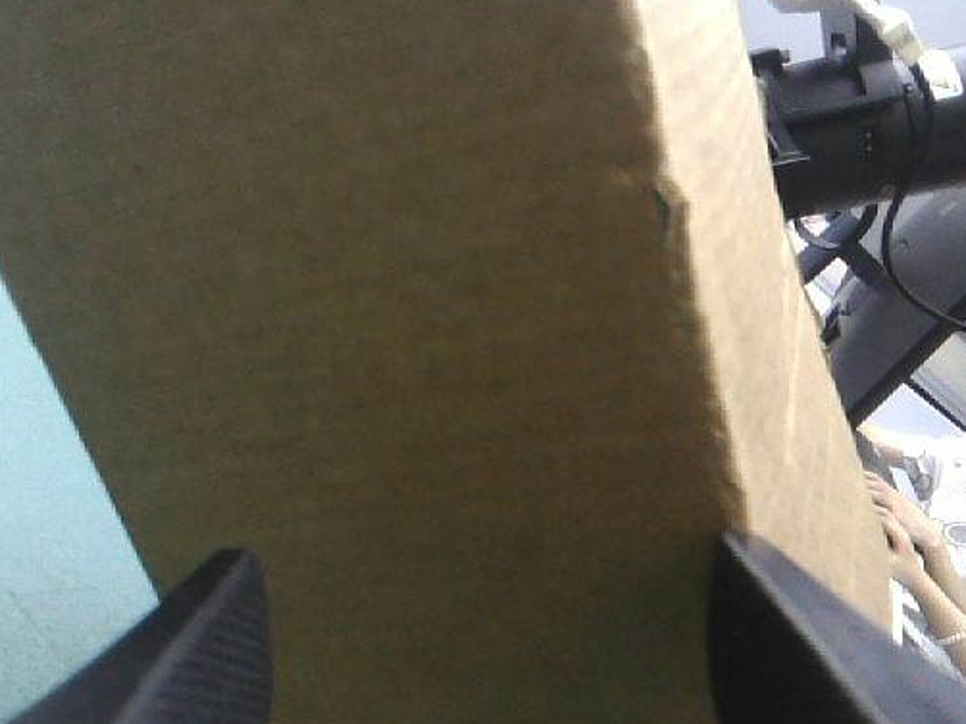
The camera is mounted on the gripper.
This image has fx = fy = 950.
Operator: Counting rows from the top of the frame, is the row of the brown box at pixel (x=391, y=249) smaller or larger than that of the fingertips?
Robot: smaller
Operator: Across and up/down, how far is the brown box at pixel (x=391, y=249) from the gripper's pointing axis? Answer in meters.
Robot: left by 0.012 m, up by 0.044 m
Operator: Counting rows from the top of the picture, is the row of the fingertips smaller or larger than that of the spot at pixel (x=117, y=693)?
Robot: smaller
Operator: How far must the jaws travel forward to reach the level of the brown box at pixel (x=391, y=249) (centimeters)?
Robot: 1.0 cm
